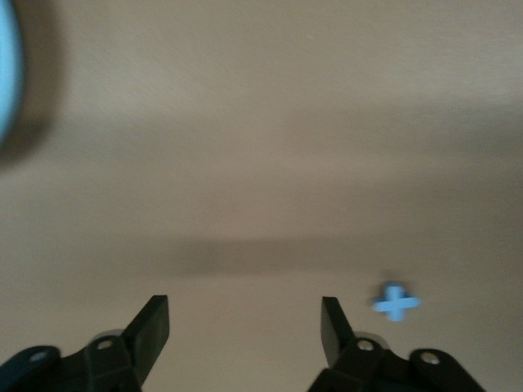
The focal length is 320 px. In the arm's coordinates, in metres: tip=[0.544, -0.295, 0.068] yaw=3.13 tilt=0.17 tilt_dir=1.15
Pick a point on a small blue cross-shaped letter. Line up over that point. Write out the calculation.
Small blue cross-shaped letter: pixel (395, 301)
Going straight down, the gripper lands at: (257, 257)
Offset right in the image ~ 0.101 m
Offset up in the image ~ -0.031 m
Image right, in the arm's axes = (cos(yaw), sin(yaw)) = (cos(3.13), sin(3.13)) = (-1.000, 0.012)
Image up, in the arm's axes = (-sin(yaw), cos(yaw)) = (-0.012, -1.000)
Move = offset right * image right + offset up * image up = 0.101 * (-1.000, 0.012) + (-0.031) * (-0.012, -1.000) = (-0.101, 0.032) m
Target = tip + move = (0.544, -0.295) + (-0.101, 0.032) = (0.443, -0.263) m
Distance to move = sqrt((-0.101)**2 + 0.032**2) = 0.106 m
Lined up before moving (within 0.02 m)? 0.106 >= 0.02, so no
